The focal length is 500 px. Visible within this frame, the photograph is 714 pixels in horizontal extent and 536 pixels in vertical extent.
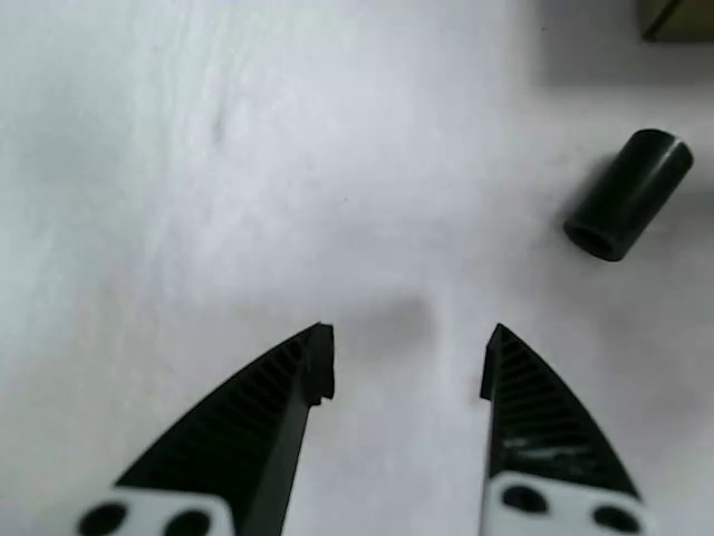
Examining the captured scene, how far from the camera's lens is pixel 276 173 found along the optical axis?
0.534ft

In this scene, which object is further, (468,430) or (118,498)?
(468,430)

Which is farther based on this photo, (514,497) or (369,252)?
(369,252)

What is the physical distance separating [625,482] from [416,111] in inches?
4.78

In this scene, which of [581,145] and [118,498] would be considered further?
[581,145]

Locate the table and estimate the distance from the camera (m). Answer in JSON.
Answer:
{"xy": [224, 168], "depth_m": 0.164}

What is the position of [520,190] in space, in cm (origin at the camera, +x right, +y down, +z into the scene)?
(5.0, -2.4, 15.5)

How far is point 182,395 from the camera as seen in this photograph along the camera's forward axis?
15.1 cm

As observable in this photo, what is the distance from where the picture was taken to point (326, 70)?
0.553ft

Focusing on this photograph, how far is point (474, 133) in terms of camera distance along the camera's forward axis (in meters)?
0.160

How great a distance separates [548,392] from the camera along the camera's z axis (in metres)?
0.102

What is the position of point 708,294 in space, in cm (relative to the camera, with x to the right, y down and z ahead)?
(10.1, 0.8, 14.5)

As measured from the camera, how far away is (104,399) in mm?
153

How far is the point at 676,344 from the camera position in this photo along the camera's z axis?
143mm

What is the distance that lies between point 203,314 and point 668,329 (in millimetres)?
137

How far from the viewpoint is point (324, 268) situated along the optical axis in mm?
155

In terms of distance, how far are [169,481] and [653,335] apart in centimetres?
13.2

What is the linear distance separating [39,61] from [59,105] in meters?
0.020
